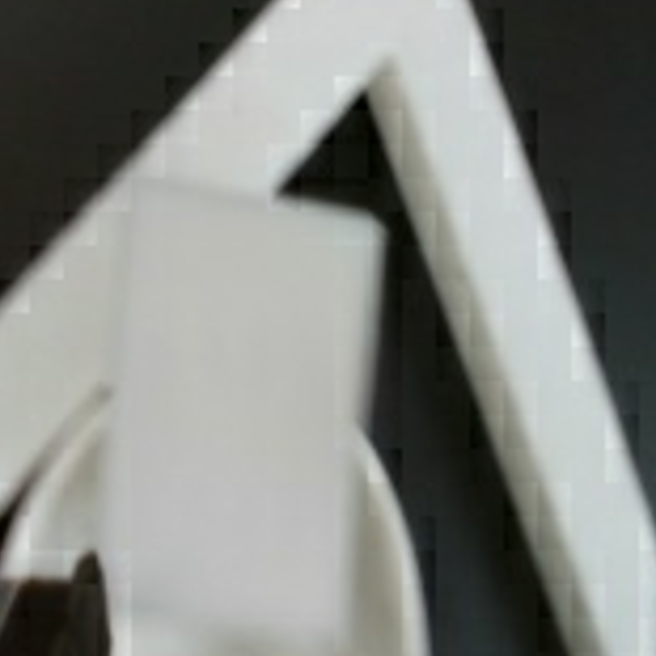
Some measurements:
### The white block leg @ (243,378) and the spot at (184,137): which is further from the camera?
I'd go with the spot at (184,137).

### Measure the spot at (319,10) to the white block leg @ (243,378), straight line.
Somewhere around 6.1 centimetres.

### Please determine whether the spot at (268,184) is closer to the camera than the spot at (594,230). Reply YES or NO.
YES

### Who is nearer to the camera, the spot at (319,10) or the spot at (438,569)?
The spot at (319,10) sits closer.

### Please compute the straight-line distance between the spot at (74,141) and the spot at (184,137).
Roughly 4.1 centimetres.

